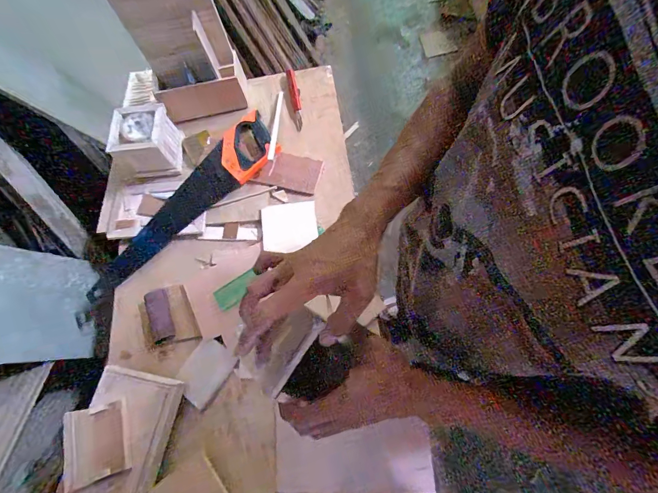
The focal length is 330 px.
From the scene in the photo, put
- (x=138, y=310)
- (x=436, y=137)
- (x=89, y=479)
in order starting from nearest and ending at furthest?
1. (x=436, y=137)
2. (x=89, y=479)
3. (x=138, y=310)

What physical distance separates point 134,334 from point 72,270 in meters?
0.22

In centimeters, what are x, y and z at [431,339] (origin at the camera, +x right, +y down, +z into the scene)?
(10.0, 9.1, 32.5)

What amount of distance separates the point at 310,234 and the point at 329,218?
0.05 meters

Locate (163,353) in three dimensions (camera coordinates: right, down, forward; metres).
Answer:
(-0.317, 0.205, 0.634)

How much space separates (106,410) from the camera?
53.7cm

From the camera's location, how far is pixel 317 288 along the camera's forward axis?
1.121 feet

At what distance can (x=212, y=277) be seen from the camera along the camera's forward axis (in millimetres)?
677

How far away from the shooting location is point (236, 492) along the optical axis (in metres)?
0.54

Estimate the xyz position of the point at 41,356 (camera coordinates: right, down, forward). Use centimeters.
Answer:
(-58.7, 22.4, 67.7)

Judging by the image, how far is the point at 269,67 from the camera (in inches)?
65.47

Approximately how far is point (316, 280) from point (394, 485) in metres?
0.42

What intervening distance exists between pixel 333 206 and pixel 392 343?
0.43 metres

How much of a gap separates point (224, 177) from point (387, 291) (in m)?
0.52

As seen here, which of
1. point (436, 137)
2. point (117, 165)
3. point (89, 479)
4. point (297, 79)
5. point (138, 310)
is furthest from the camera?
point (297, 79)

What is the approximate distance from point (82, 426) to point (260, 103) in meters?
0.73

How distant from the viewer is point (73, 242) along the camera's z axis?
881 millimetres

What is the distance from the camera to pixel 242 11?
1452mm

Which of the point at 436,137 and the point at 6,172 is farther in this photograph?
the point at 6,172

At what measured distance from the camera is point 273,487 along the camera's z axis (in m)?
0.54

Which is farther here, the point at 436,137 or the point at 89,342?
the point at 89,342

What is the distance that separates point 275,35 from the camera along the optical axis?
5.728 feet

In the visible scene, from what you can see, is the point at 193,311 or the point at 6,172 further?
the point at 6,172
